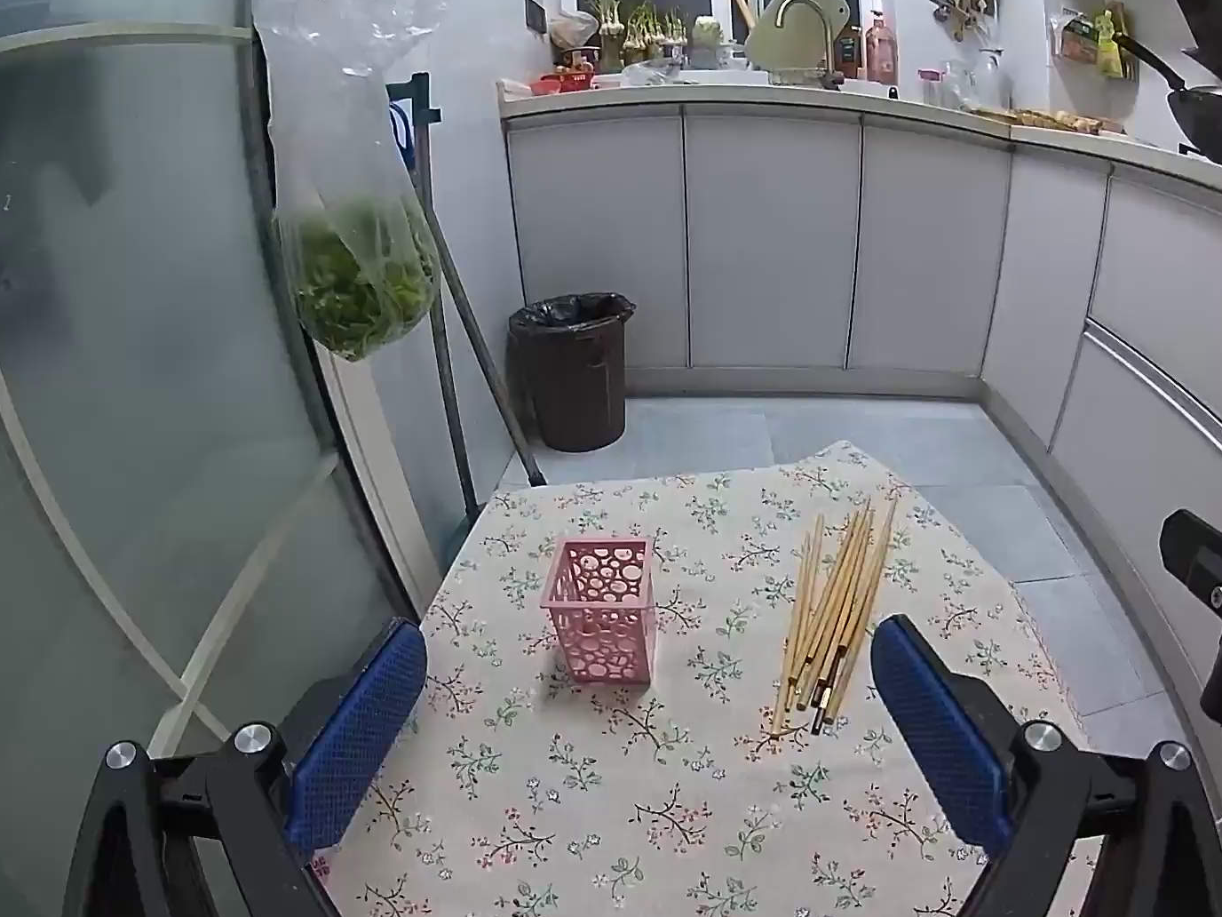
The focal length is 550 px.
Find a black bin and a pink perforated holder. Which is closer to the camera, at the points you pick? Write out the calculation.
Black bin: pixel (573, 371), depth ≈ 110.9 cm
Pink perforated holder: pixel (601, 611), depth ≈ 38.5 cm
Comparison: 38.5 < 110.9
Closer to the camera: pink perforated holder
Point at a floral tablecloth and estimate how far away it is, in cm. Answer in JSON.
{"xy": [653, 825], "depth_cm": 32.8}
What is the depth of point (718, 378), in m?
1.375
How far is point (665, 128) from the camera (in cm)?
102.6
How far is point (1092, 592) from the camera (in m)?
0.757
